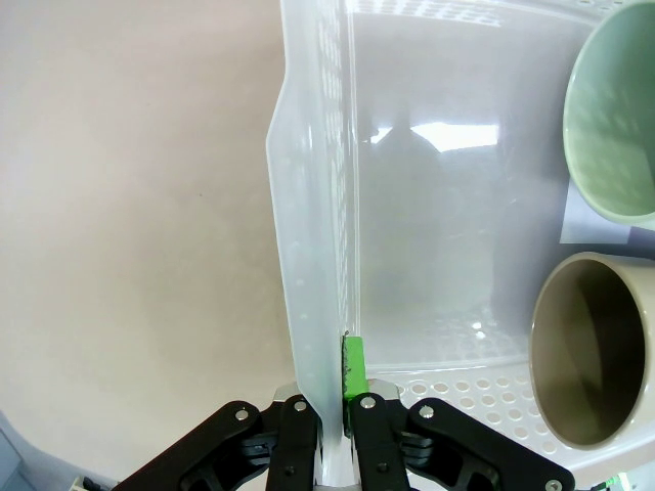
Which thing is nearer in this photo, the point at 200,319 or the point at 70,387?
the point at 200,319

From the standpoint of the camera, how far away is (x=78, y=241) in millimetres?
193

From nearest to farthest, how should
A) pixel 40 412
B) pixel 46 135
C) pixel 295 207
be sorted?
pixel 295 207 → pixel 46 135 → pixel 40 412

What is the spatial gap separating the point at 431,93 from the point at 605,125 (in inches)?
3.93

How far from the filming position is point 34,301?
22.0 centimetres

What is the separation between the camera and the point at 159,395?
23.9 centimetres

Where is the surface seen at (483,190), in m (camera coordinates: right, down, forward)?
(0.078, -0.030, 0.173)

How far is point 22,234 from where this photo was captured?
7.73 inches

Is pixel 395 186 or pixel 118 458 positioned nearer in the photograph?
pixel 395 186

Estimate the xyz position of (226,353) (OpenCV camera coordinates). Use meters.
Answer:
(-0.061, 0.062, 0.213)

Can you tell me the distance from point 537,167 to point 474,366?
120mm

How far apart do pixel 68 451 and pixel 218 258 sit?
1.202ft

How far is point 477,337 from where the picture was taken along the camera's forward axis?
0.653ft

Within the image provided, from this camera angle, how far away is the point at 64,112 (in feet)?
0.525

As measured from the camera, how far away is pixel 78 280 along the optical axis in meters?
0.205

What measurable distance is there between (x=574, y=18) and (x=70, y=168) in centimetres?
28.7

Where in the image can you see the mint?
(614, 124)

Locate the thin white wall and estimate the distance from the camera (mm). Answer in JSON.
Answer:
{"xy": [307, 205], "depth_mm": 85}

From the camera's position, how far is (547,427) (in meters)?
0.155
